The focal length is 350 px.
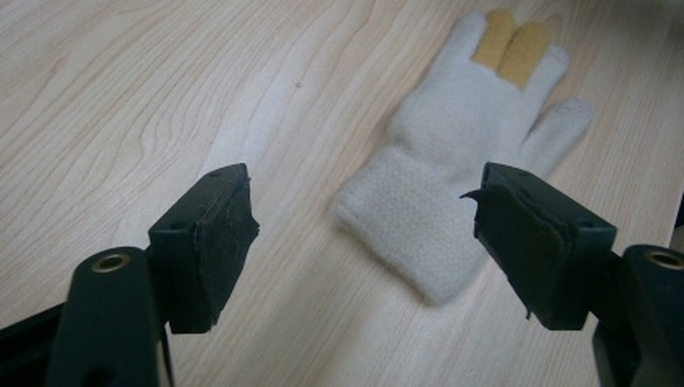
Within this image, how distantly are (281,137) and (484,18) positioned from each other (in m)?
0.158

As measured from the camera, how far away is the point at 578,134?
224mm

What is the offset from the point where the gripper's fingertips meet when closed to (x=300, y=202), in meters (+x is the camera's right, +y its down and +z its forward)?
(-0.027, 0.009, 0.081)

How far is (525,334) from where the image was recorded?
17.8cm

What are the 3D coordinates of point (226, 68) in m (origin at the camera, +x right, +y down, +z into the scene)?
(-0.070, -0.076, 0.212)

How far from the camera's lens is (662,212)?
21.2 cm

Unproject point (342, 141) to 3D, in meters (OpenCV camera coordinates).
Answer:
(0.000, -0.031, 0.203)

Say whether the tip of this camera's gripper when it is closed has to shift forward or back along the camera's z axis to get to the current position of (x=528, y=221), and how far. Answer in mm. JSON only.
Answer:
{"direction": "back", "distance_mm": 27}

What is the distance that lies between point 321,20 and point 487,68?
11.2 cm

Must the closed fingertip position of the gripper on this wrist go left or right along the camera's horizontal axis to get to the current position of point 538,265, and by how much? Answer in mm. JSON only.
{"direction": "right", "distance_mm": 39}

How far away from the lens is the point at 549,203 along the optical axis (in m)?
0.078

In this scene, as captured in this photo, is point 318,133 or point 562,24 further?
point 562,24

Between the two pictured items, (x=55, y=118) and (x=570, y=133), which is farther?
(x=570, y=133)

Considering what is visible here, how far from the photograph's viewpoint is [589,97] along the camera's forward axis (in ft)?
0.774

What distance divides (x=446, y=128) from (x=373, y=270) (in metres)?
0.083

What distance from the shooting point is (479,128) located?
0.192 meters

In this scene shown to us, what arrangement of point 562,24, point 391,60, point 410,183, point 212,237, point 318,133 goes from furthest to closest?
point 562,24
point 391,60
point 318,133
point 410,183
point 212,237

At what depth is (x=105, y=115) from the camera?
19.3 cm

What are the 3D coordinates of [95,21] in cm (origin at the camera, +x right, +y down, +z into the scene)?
(-15.2, -10.6, 21.4)

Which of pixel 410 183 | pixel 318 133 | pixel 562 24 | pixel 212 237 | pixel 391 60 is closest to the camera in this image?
pixel 212 237

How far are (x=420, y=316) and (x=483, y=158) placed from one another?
9.1 cm

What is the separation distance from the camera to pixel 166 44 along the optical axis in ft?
0.701

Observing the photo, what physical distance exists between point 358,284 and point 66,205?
0.499 ft

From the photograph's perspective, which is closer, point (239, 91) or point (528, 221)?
point (528, 221)

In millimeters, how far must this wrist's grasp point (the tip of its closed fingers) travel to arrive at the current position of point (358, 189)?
68

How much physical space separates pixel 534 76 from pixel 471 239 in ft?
0.404

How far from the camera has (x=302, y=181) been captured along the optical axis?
0.192 m
